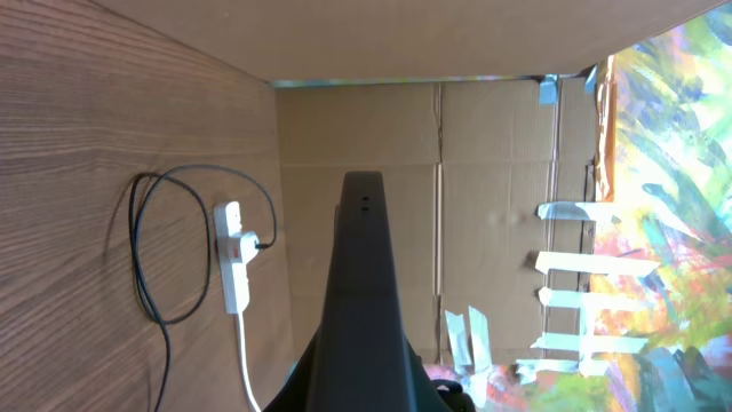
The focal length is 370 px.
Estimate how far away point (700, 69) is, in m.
0.924
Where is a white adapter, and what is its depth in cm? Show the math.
Pixel: (237, 242)
Edges: (232, 201), (245, 308)
Span in pixels = sqrt((245 - 232)**2 + (308 - 201)**2) = 108 px
True span ~ 20.7 cm
Depth = focal length * true span / span in pixels = 370 * 20.7 / 108 = 70.9 cm
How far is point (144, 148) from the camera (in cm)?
47.0
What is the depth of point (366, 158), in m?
1.016
